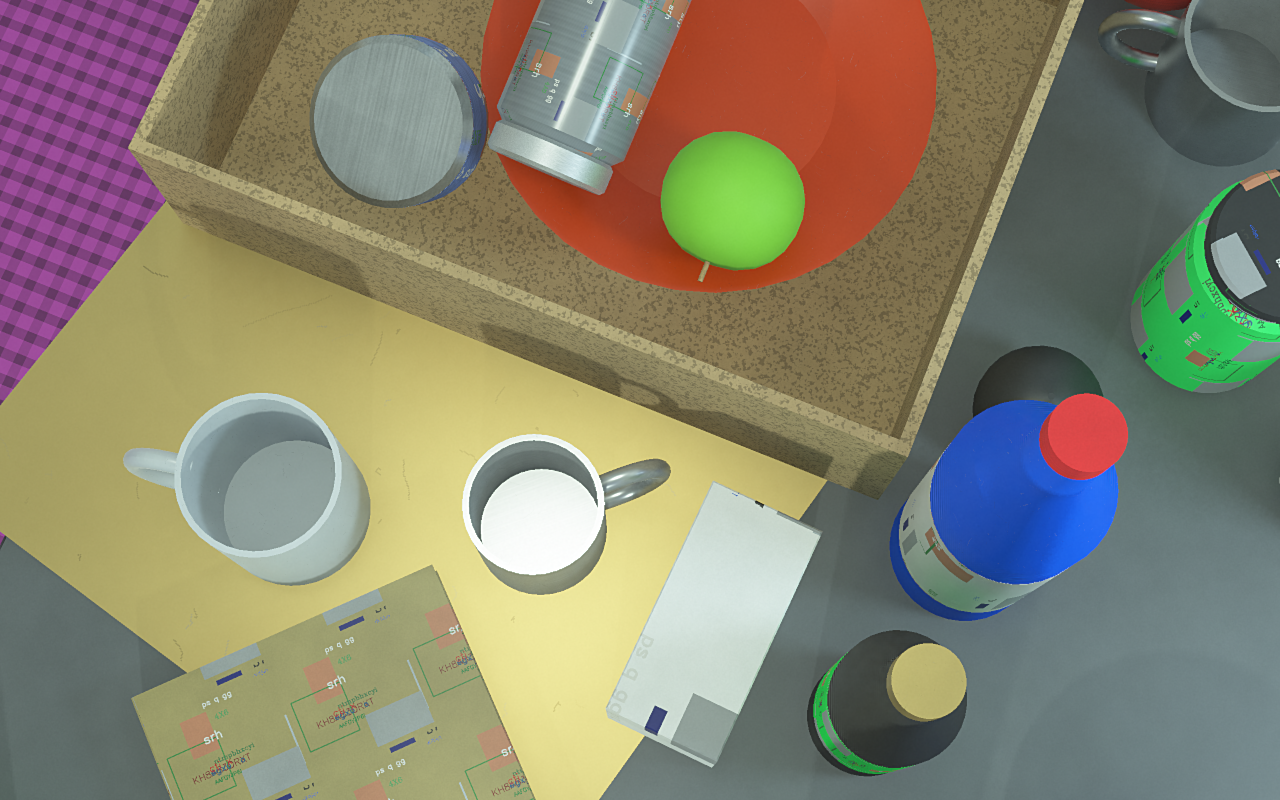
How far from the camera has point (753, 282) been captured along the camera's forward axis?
1.000m

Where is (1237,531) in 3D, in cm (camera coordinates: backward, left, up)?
(-105.1, -31.1, -6.9)

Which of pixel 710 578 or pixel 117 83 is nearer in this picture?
pixel 710 578

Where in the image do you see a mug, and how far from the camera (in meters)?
(1226,58), 1.103 meters

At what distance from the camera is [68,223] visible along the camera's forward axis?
2051 mm

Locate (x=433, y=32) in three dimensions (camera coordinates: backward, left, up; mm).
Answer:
(-1106, 113, 202)

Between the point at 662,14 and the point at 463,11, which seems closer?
the point at 662,14

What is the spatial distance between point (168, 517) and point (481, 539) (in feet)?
0.540

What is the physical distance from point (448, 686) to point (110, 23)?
129.6cm

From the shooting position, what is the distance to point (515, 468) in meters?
1.035

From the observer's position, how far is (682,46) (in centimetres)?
104.1

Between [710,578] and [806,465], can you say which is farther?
[806,465]

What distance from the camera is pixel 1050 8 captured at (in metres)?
1.109

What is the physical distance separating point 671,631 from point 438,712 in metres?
0.131

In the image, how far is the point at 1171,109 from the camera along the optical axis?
1067 mm

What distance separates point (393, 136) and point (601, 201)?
10.9 cm

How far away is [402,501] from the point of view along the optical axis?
3.454ft

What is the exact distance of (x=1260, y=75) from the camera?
1101 mm
